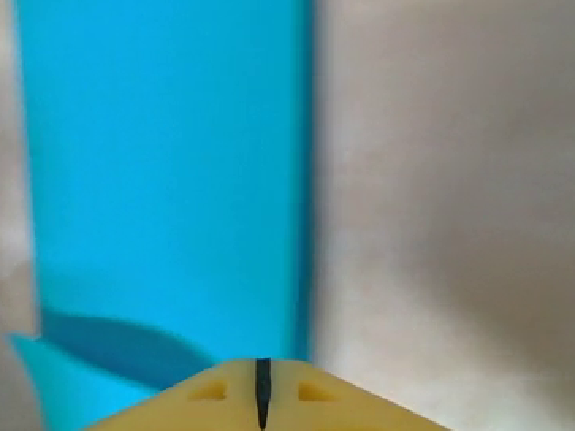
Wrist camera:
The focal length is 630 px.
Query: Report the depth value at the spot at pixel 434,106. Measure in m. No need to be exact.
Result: 0.10 m.
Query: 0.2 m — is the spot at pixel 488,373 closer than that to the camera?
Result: Yes.
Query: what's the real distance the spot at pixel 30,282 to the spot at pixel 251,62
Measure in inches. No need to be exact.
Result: 4 in.
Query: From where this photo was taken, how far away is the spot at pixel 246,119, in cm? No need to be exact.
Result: 13 cm.
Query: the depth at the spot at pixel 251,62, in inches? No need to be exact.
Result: 5 in.
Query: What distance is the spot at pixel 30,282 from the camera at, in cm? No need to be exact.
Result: 19 cm.
